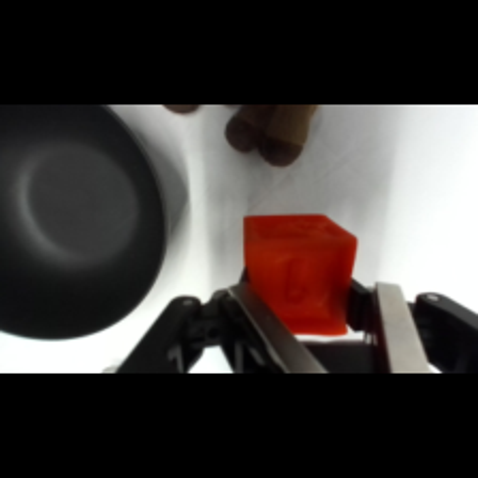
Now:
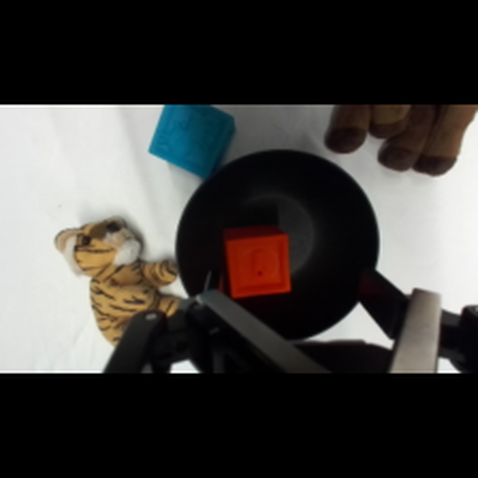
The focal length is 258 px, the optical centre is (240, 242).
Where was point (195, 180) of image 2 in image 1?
out of view
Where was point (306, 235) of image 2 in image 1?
[128, 214]
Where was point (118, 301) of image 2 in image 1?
out of view
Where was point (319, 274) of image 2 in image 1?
[133, 265]
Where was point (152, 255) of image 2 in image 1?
out of view
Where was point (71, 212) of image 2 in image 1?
out of view
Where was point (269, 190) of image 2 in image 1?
[82, 143]
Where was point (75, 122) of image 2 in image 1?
out of view
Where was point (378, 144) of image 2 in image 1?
[228, 113]
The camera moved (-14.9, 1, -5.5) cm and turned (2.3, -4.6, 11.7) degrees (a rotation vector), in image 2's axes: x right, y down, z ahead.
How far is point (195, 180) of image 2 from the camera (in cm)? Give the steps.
In image 1: out of view, so can't triangulate
Depth ≈ 27.1 cm
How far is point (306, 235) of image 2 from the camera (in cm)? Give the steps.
In image 1: (128, 214)
Lens distortion: small
Corrected for the turn = (128, 214) rotated by (-2.3, 4.6, -11.7) degrees = (150, 246)
Parallax in x = 150 - 306 = -156 px
Pixels from centre = 150 - 240 = -90 px
Depth = (focal length * move right - pixels from centre * move ahead) / parallax = (258 * (-14.9) - (-90) * (-5.5)) / (-156) = (-3844.2 - 495) / (-156) = -4339.2 / (-156) = 27.8 cm
